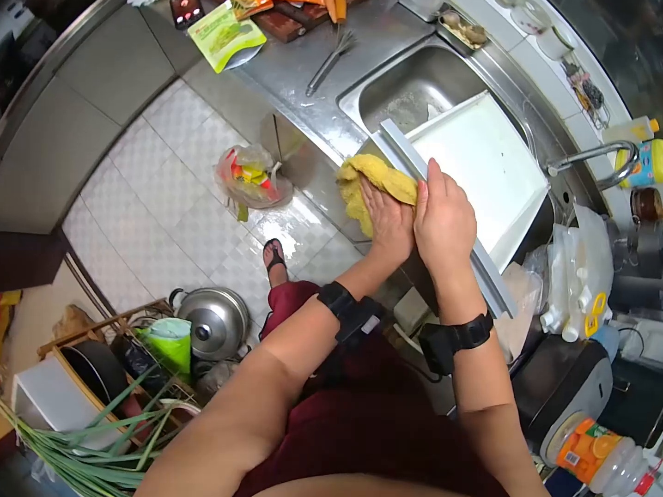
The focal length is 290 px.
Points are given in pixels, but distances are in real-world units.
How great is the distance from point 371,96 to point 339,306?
56.2cm

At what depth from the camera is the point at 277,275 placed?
1.218m

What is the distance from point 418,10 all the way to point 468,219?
602 mm

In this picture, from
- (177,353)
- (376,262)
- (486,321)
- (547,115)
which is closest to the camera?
(486,321)

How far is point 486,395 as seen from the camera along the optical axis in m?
0.293

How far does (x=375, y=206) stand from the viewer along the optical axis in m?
0.438

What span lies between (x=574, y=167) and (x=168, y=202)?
1.685 meters

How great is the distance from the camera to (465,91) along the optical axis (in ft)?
2.149

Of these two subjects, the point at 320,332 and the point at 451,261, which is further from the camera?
the point at 320,332

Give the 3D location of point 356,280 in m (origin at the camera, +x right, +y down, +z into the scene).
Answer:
(0.034, 0.044, 0.389)

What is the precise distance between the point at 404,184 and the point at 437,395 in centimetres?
37.8

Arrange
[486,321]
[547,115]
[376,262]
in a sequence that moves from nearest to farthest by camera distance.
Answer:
[486,321] < [376,262] < [547,115]

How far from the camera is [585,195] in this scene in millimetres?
619

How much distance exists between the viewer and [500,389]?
0.290 metres

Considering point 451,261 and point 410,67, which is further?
point 410,67

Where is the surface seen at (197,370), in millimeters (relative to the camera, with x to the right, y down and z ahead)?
(-566, 503, 1018)

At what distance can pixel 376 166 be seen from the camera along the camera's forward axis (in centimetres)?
38.2

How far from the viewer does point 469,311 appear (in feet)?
1.013

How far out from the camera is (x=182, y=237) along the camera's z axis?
1.256 metres

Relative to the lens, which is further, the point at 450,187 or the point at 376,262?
the point at 376,262

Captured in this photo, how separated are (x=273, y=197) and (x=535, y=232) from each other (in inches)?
34.70

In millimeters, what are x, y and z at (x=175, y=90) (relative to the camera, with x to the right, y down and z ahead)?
(-882, -875, 1232)

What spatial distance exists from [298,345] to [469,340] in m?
0.214
